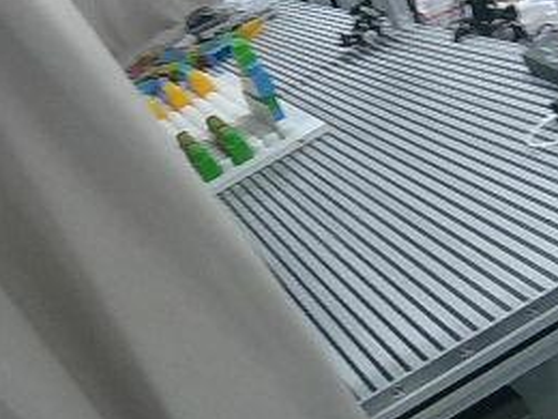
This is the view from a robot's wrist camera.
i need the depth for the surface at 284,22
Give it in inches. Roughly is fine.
around 108 in
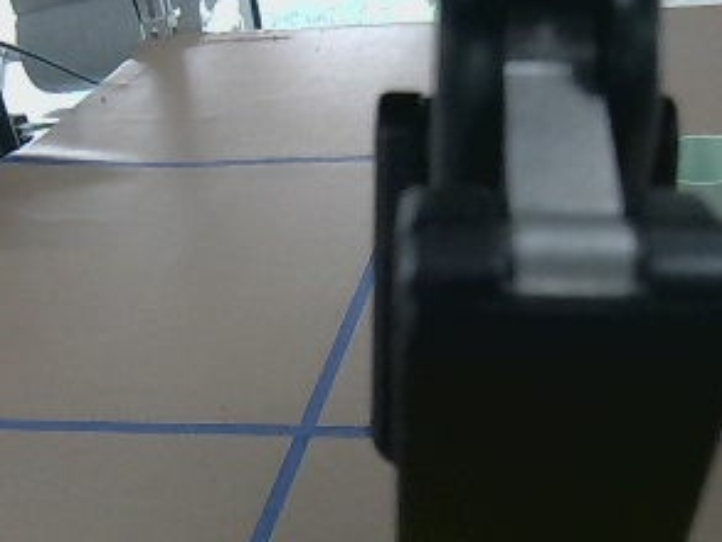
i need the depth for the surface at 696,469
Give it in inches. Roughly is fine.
around 3 in
